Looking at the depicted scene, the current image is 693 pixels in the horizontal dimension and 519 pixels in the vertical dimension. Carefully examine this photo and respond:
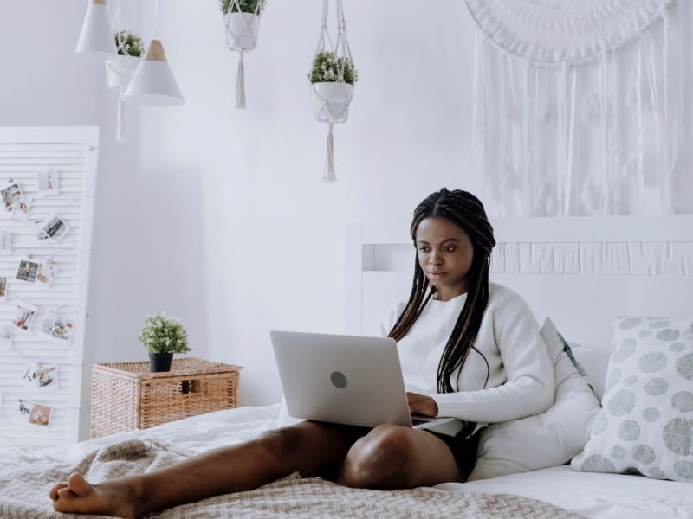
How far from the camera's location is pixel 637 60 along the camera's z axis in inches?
89.9

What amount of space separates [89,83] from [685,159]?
2466 mm

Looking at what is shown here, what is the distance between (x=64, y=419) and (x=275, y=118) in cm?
138

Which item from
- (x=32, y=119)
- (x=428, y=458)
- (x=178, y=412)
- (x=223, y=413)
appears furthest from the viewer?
(x=32, y=119)

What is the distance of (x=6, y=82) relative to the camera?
3324 mm

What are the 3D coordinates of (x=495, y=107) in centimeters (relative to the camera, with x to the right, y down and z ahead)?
(45, -46, 253)

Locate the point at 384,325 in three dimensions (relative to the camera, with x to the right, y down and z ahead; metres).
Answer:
(0.10, 0.17, 2.12)

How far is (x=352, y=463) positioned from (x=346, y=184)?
5.01 ft

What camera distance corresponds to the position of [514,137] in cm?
248

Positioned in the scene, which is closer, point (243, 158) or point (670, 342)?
point (670, 342)

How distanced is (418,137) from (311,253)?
0.60 meters

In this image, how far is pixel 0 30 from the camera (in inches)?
130

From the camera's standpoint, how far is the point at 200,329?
336cm

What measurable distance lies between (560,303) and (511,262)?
0.69ft

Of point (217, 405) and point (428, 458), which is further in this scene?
point (217, 405)

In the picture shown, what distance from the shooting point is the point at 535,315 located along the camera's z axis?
2332 millimetres

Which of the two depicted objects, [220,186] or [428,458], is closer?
[428,458]

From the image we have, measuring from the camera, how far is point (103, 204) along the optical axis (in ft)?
11.8

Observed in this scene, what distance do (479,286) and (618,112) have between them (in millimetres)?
743

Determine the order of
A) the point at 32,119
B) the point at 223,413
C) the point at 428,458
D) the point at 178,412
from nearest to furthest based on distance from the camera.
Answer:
the point at 428,458, the point at 223,413, the point at 178,412, the point at 32,119

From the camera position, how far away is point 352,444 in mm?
1720

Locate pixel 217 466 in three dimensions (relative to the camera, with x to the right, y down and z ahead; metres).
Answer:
(-0.23, 0.36, 1.45)

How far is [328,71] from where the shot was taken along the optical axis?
2639 millimetres
